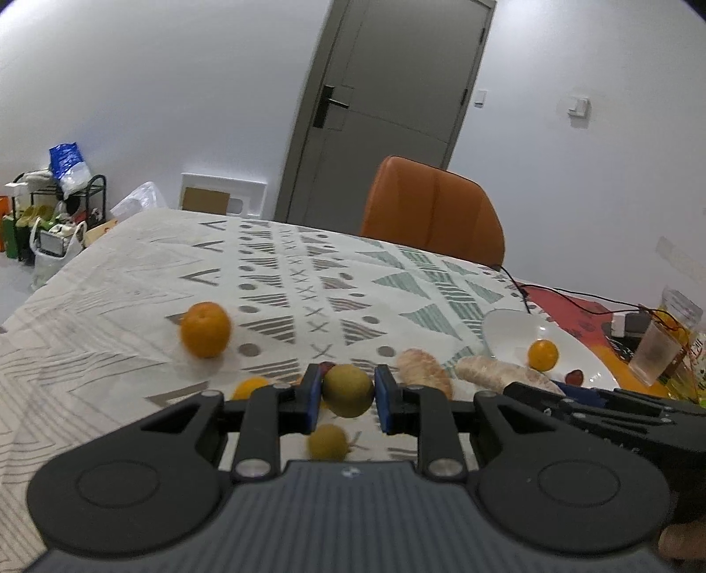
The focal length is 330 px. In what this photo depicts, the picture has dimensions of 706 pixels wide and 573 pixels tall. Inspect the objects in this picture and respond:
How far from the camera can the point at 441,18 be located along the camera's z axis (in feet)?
4.241

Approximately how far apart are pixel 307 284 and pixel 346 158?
1.450 metres

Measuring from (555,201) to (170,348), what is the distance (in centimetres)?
127.8

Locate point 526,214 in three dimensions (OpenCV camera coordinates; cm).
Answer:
(72.3, -32.8, 118.2)

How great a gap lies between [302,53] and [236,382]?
65.71 inches

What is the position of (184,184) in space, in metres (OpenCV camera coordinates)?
(-0.856, -0.569, 1.470)

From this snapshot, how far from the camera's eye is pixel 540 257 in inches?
43.23

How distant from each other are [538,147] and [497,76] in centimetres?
57.4

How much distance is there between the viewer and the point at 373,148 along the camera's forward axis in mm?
1634

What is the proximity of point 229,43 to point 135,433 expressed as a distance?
1.786m

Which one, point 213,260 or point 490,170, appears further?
point 490,170

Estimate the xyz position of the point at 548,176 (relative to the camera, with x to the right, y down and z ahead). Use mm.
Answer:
(775, -462, 1058)

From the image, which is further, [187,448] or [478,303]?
[478,303]

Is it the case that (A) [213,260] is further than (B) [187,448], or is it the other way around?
(A) [213,260]

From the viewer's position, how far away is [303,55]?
51.39 inches

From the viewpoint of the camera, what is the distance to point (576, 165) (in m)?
0.921

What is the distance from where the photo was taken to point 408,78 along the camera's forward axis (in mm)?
1463

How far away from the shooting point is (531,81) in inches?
43.07

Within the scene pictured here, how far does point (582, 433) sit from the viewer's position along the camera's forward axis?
61mm

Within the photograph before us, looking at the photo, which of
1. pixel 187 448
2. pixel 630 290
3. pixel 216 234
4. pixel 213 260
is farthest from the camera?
pixel 630 290

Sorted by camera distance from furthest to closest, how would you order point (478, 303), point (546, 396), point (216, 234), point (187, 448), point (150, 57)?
point (150, 57) > point (478, 303) > point (216, 234) > point (546, 396) > point (187, 448)

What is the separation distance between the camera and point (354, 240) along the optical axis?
55.0 cm

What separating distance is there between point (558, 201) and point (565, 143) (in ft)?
0.792
